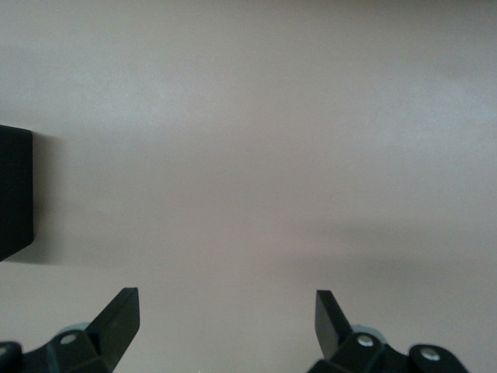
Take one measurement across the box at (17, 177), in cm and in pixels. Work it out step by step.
Actual span ≈ 21.7 cm
Edges: (17, 128), (17, 252)
Span in the image = 252 − 128 = 124 px
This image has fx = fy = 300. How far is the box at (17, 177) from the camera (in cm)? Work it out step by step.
Depth = focal length × actual span / span in the image = 300 × 21.7 / 124 = 52.5 cm
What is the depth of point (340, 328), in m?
0.117
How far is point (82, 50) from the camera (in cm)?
53.8
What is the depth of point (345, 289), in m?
0.588
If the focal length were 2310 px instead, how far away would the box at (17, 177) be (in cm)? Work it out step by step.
Depth = focal length × actual span / span in the image = 2310 × 21.7 / 124 = 404.2 cm
